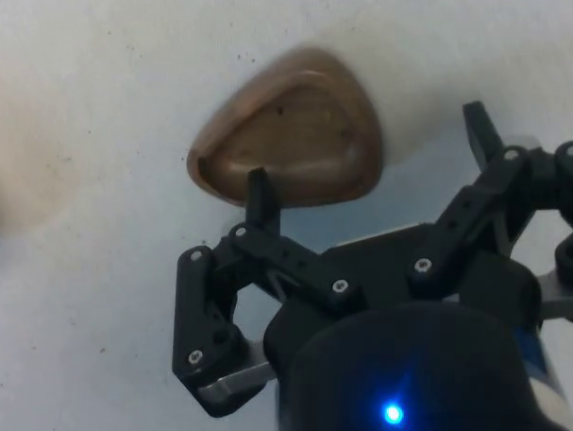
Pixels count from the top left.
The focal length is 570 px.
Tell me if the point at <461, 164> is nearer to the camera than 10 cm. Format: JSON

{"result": false}

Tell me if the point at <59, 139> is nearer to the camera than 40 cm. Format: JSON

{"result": true}

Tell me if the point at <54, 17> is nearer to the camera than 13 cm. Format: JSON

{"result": false}

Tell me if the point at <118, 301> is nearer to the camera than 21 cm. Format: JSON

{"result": false}

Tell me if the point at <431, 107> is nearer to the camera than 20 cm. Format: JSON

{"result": false}

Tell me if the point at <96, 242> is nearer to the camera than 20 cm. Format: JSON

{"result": false}

